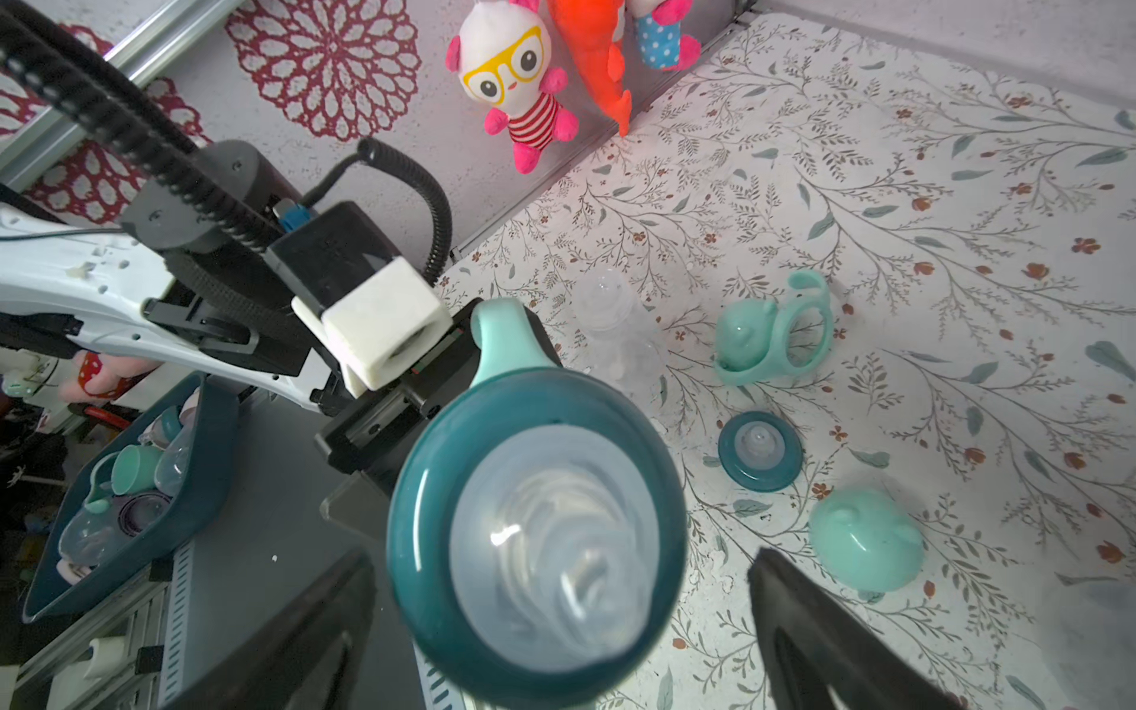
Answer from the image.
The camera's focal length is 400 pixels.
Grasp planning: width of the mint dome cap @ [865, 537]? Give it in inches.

2.6 in

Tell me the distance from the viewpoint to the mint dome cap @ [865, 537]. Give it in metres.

0.273 m

